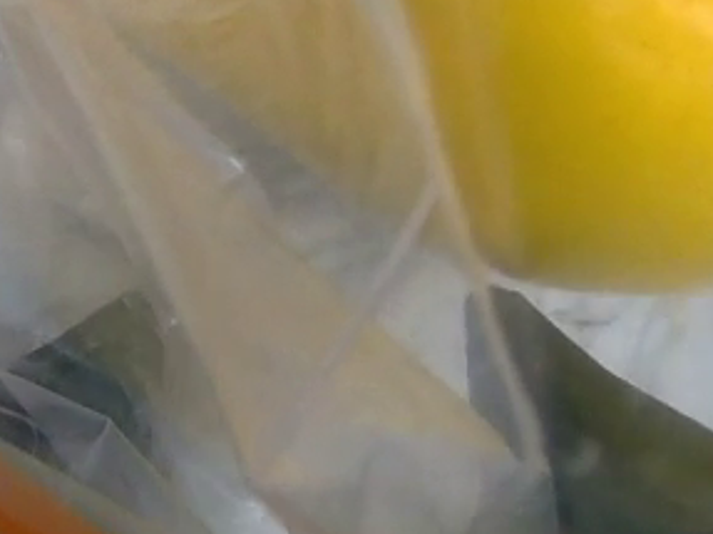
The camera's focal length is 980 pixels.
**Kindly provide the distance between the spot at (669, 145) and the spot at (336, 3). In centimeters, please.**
Somewhere around 5.0 cm.

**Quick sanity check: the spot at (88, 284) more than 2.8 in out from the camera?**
yes

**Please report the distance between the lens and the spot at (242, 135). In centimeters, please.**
I'd say 14.6 cm.

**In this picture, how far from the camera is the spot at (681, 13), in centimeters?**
The spot at (681, 13) sits about 12.6 cm away.

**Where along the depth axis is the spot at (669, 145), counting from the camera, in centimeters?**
Its depth is about 13.0 cm.

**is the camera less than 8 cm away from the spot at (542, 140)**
no

